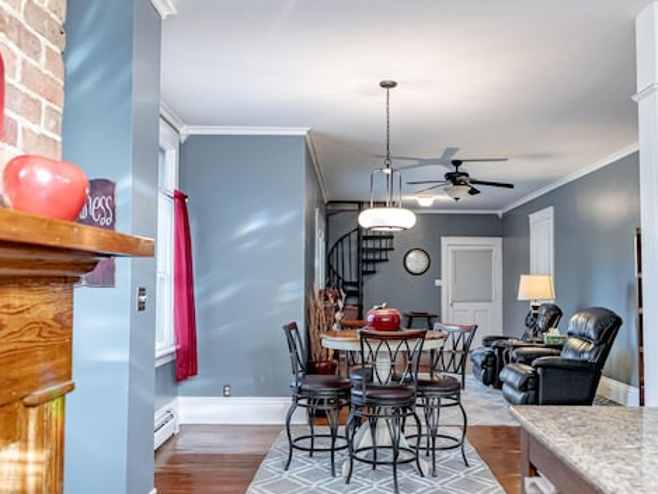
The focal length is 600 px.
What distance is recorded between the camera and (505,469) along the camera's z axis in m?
3.95

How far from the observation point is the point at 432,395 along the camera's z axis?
3873 millimetres

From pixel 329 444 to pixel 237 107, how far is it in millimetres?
2745

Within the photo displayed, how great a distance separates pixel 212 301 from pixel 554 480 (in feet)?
14.2

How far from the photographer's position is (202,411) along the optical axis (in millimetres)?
5348

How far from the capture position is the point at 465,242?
11.0 m

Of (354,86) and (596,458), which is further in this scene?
(354,86)

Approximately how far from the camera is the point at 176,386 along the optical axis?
5.30 m

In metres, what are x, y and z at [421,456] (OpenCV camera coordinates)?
(0.66, 1.49, 4.20)

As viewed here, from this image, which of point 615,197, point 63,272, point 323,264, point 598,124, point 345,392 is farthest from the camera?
point 323,264

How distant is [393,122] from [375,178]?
110 inches

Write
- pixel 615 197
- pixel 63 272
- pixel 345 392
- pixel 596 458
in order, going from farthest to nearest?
1. pixel 615 197
2. pixel 345 392
3. pixel 63 272
4. pixel 596 458

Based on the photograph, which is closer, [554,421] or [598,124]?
[554,421]

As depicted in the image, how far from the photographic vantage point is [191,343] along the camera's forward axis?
16.8ft

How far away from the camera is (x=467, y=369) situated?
30.4 feet

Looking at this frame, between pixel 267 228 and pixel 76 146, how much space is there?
2729 millimetres

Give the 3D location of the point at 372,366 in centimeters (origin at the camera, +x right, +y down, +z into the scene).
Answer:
(31, 84, 416)

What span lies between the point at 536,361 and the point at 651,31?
315 cm

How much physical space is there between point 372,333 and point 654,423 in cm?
230

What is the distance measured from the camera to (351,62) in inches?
153

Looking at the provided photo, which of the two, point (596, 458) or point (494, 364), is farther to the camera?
point (494, 364)

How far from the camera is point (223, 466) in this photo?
161 inches

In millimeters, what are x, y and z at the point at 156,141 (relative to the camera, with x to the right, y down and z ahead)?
(-871, -537, 3125)
